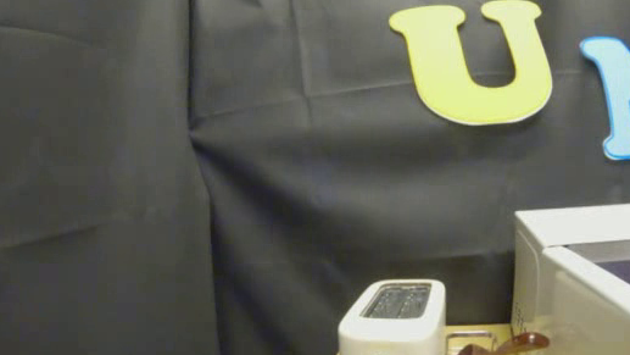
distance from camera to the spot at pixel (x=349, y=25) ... 86 cm
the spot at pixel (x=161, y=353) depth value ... 64 cm
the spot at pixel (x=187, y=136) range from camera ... 85 cm
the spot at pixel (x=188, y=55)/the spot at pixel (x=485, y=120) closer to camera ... the spot at pixel (x=485, y=120)
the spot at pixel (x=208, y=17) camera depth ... 93 cm
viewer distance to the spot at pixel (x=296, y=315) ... 87 cm
